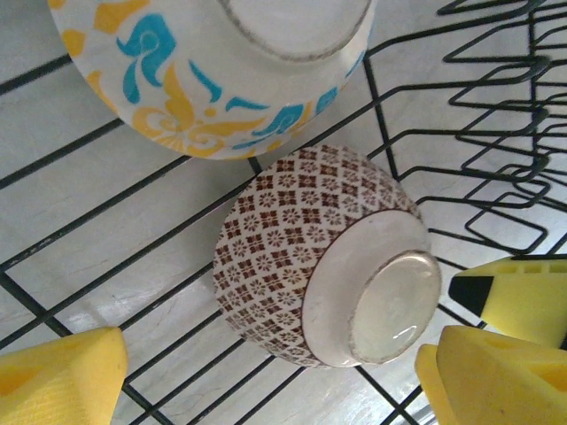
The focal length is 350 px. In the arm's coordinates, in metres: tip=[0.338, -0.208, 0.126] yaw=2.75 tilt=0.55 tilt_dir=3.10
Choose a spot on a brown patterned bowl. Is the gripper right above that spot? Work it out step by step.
Brown patterned bowl: pixel (328, 279)
Spot straight below the gripper: (178, 235)
Offset right in the image ≈ 0.036 m
Offset up in the image ≈ -0.001 m
Image right, in the arm's axes = (cos(yaw), sin(yaw)) = (cos(2.75), sin(2.75)) = (-0.924, 0.382)
Image up, in the arm's axes = (-sin(yaw), cos(yaw)) = (-0.382, -0.924)
Move = offset right × image right + offset up × image up = 0.036 × (-0.924, 0.382) + (-0.001) × (-0.382, -0.924) = (-0.033, 0.015) m
Goal = tip + move = (0.338, -0.208) + (-0.033, 0.015) = (0.305, -0.193) m
Distance to move = √((-0.033)² + 0.015²) = 0.036 m
Lined up (within 0.02 m)? 0.036 ≥ 0.02, so no
